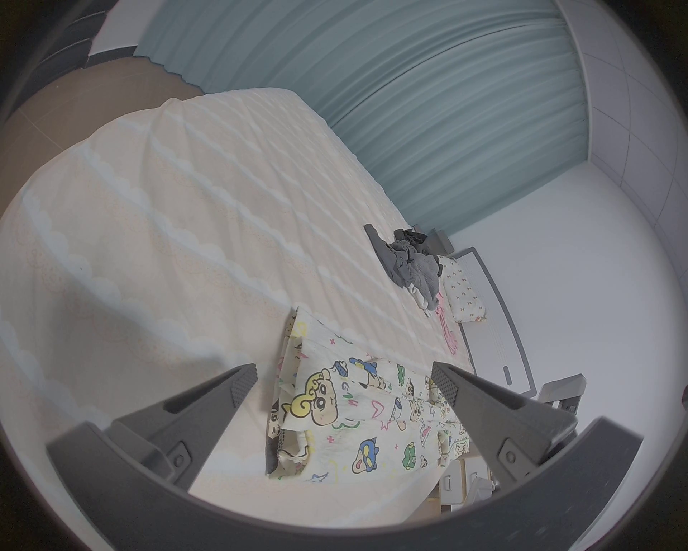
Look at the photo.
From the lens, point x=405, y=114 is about 988 mm away.
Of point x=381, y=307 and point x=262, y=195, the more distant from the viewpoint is point x=381, y=307.
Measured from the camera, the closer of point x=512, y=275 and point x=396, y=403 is point x=396, y=403.
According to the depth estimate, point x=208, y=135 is 190 mm from the camera.
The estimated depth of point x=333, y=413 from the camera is 128 mm.
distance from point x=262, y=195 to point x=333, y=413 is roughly 268 mm
